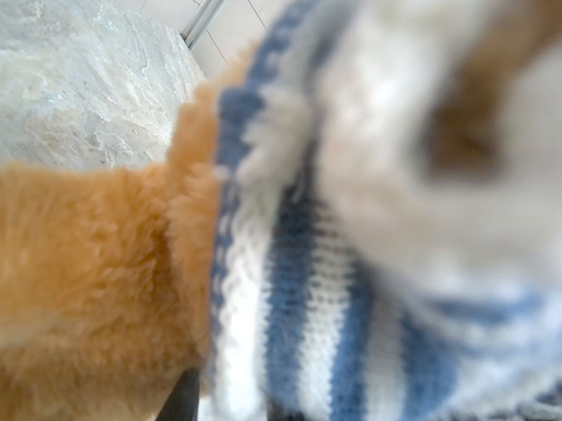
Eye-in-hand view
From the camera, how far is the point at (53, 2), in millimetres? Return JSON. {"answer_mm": 344}
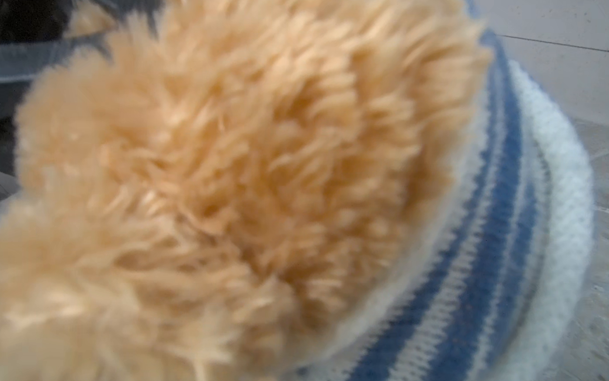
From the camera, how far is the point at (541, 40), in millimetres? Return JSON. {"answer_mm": 511}
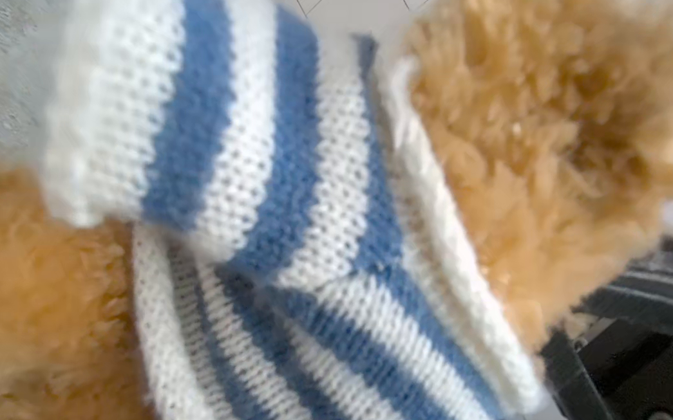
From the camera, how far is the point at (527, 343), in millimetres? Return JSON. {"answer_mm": 82}
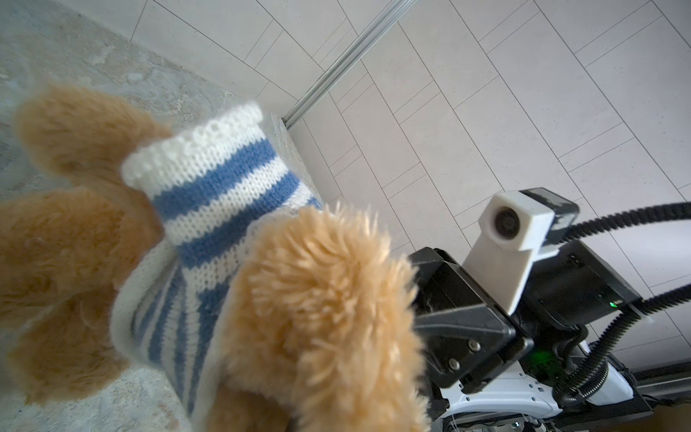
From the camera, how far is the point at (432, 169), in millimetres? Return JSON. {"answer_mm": 693}
